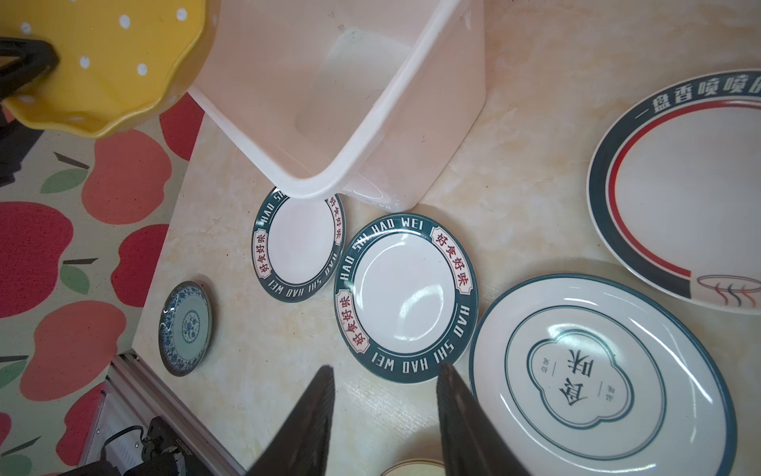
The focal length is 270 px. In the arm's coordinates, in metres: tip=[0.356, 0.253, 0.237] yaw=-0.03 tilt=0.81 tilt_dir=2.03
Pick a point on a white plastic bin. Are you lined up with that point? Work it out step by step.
White plastic bin: at (342, 90)
Where the gripper would land if lowered vertically: (470, 322)
Gap right in the picture ≈ -0.169 m
Gap up in the picture ≈ 0.317 m
Picture right, in the arm's axes = (cos(yaw), sin(yaw)) = (cos(-0.03), sin(-0.03)) = (1.000, -0.030)
Picture up, in the arm's axes = (-sin(yaw), cos(yaw)) = (0.030, 1.000)
Move = gap right · picture right + gap up · picture up = -0.169 · (1.000, -0.030) + 0.317 · (0.030, 1.000) = (-0.159, 0.322) m
Target = tip + move = (0.356, 0.253) + (-0.159, 0.322) = (0.197, 0.575) m
Length of the move = √((-0.159)² + 0.322²) = 0.359 m
Lined up (within 0.02 m)? 0.359 ≥ 0.02, so no
